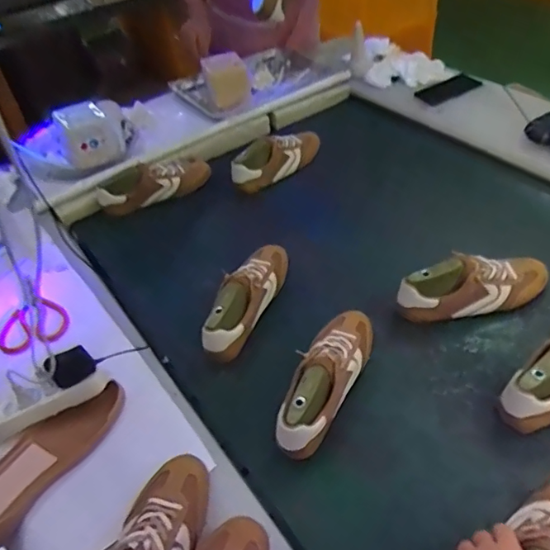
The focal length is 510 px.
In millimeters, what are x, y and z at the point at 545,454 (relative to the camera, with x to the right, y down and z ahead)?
(357, 237, 668)

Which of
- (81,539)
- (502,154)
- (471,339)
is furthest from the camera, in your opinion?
(502,154)

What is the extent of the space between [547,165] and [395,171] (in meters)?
0.310

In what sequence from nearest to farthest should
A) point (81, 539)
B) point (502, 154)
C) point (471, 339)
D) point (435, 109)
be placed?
1. point (81, 539)
2. point (471, 339)
3. point (502, 154)
4. point (435, 109)

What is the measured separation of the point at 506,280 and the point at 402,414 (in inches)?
11.68

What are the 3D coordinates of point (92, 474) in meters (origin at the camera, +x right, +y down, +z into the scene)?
(-0.245, 0.268, 0.679)

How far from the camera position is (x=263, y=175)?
1.153m

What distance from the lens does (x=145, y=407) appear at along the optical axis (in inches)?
28.40

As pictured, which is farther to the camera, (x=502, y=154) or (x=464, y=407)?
(x=502, y=154)

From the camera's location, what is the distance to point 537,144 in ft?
3.550

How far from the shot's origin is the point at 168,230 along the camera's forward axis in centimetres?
121.1

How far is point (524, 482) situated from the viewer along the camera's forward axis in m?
0.644

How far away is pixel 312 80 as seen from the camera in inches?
58.93

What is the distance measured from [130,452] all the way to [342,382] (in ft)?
1.021

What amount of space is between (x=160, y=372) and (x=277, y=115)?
0.834 m

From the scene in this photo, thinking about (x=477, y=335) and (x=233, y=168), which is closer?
(x=477, y=335)

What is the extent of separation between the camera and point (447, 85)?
1.371 meters

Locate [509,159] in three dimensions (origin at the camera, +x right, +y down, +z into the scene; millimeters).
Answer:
(502, -247, 1087)

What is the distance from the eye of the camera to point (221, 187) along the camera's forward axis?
117.5cm

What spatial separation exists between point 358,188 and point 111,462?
0.740 meters

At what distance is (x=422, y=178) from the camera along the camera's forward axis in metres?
1.093

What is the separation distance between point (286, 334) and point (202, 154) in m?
0.609
